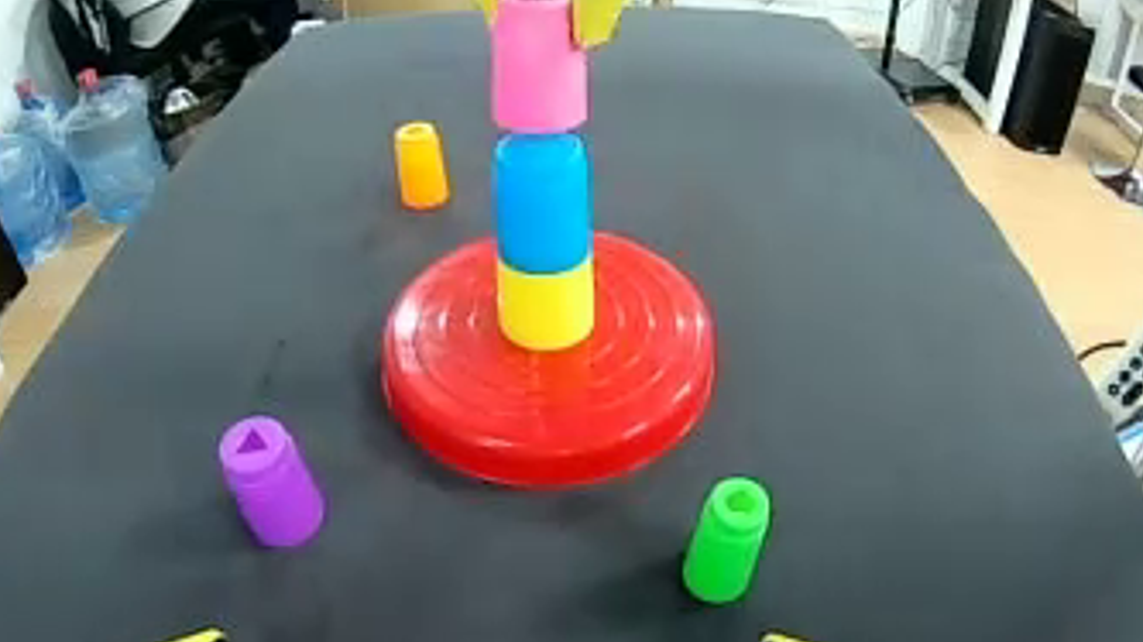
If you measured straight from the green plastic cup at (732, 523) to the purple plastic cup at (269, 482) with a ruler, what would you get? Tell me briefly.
Just about 181 millimeters.

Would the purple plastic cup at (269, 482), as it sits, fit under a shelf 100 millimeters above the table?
yep

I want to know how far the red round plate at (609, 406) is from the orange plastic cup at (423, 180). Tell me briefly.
Somewhere around 240 millimeters.

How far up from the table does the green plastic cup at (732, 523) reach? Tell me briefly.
It's 51 millimeters tall.

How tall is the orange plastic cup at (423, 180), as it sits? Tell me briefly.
It's 49 millimeters tall.

